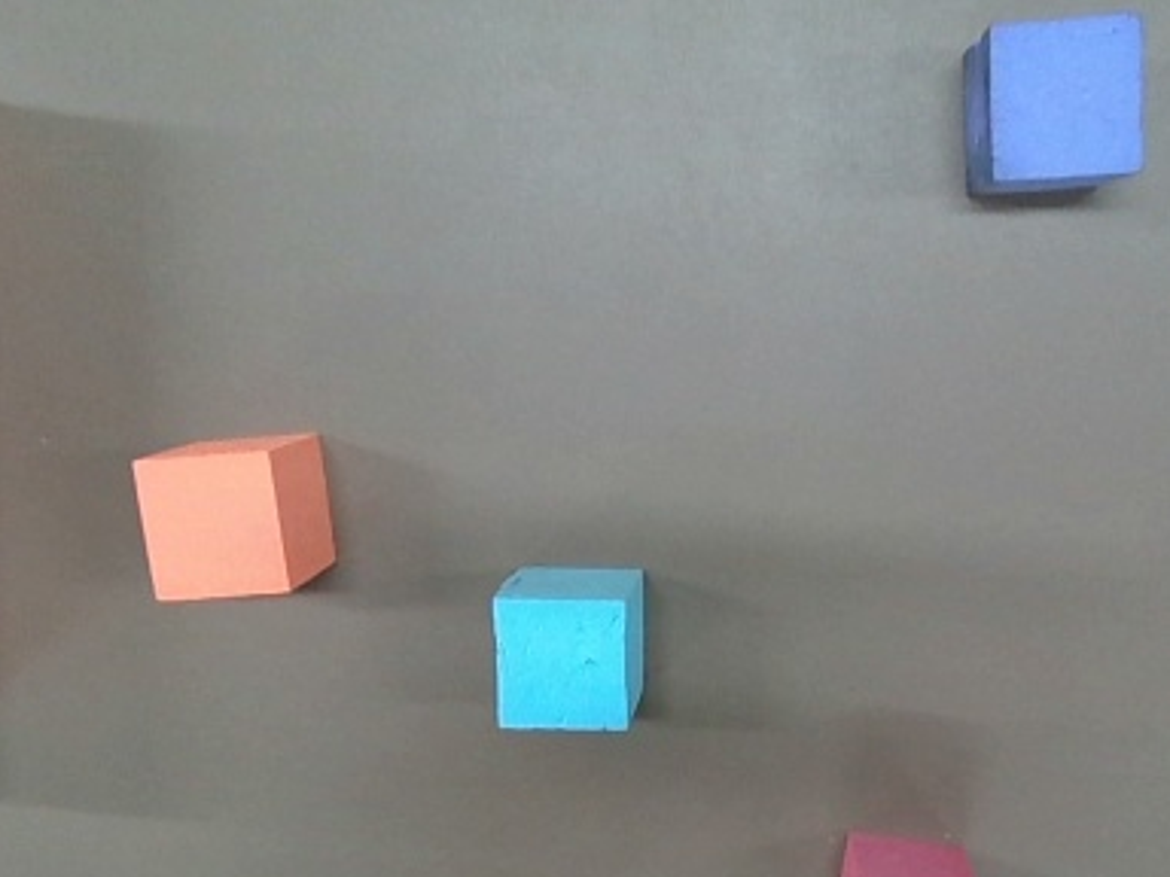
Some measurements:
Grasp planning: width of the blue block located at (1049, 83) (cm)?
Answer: About 6.8 centimetres across.
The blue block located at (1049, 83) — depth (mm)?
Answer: Maybe 456 millimetres.
